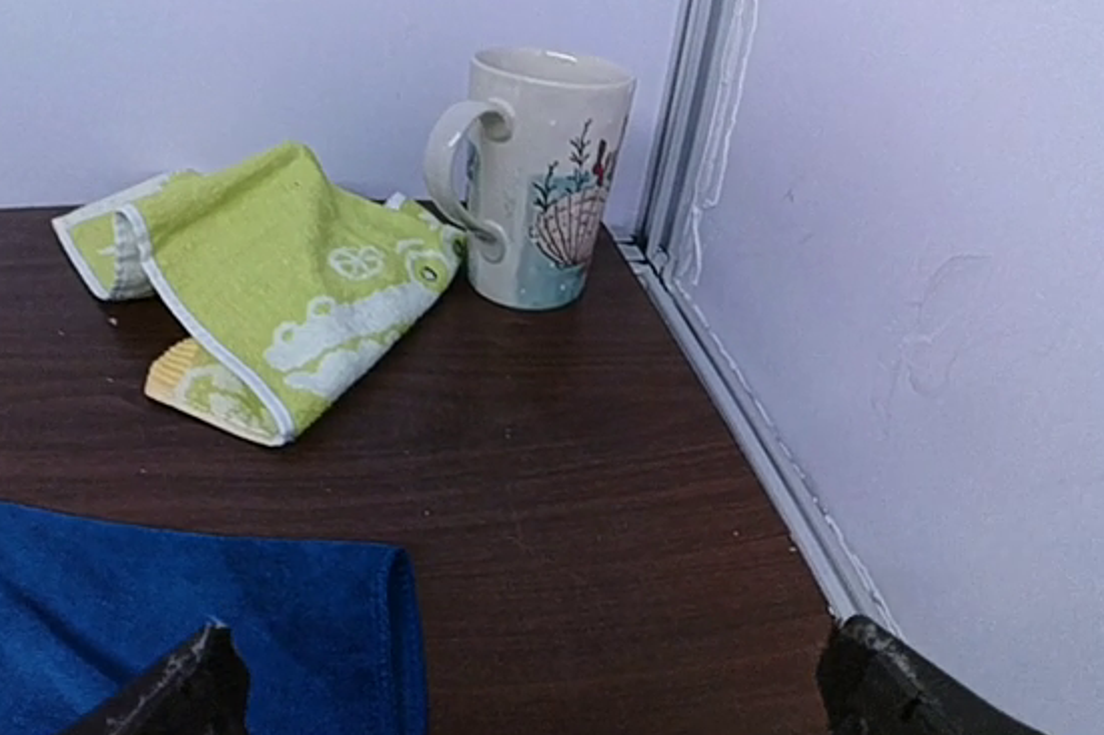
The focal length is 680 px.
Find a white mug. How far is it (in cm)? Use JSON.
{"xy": [539, 123], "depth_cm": 33.1}
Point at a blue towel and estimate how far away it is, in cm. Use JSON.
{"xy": [23, 613], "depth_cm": 18.2}
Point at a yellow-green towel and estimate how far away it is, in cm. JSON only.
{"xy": [289, 277], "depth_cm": 33.3}
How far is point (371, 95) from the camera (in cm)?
46.1
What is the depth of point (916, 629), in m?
0.27
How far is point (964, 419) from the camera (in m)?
0.26
